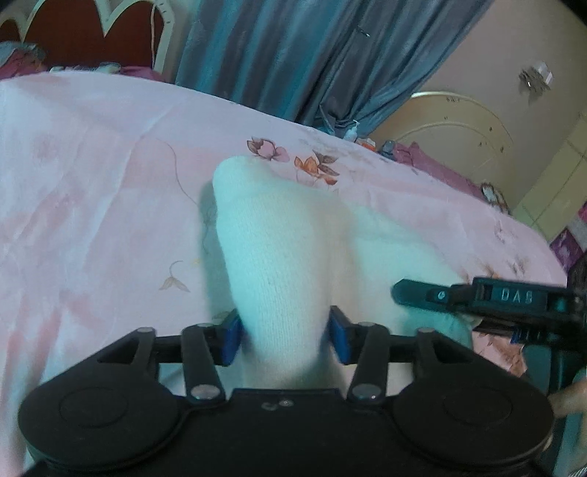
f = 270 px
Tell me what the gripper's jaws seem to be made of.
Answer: They seem to be made of black plastic.
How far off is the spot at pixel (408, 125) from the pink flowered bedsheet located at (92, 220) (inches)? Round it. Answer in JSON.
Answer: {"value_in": 70}
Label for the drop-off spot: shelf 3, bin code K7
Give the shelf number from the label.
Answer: Shelf 3
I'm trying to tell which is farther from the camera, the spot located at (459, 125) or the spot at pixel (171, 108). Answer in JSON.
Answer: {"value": "spot located at (459, 125)"}
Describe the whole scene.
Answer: A black gripper is at the bottom of the view, with a pale cloth item bunched up in front of it on a pink surface with a floral pattern. Another black device reaches in from the right. Blue-grey curtains hang in the background, near a cream rounded board.
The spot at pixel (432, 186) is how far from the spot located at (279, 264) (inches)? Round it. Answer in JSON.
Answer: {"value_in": 19}
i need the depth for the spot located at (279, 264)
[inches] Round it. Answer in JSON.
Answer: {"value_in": 6}
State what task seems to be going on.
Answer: A pale cloth item seems to be being handled, perhaps to fold or straighten it.
